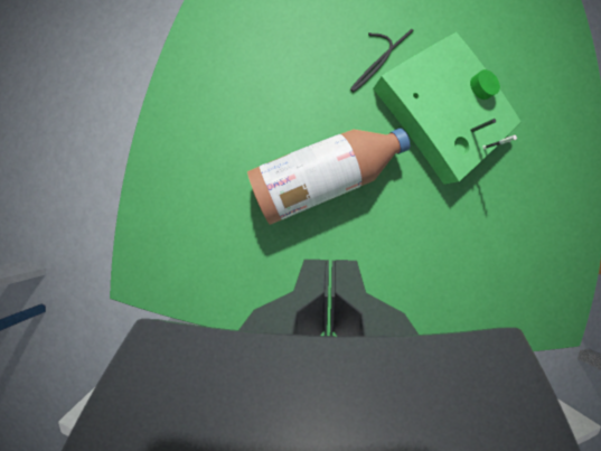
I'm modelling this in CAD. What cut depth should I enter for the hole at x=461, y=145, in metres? Approximately 0.012 metres
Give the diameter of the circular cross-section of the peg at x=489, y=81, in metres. Approximately 0.039 metres
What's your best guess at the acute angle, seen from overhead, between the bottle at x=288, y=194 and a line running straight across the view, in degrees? Approximately 23 deg
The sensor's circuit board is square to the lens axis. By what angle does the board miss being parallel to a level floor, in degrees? Approximately 3 deg
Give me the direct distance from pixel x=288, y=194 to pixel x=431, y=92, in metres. Approximately 0.231 metres
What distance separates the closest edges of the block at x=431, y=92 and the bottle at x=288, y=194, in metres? Approximately 0.024 metres
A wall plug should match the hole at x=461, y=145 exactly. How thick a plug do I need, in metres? Approximately 0.025 metres
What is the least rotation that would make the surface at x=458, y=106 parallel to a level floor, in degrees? Approximately 0 deg
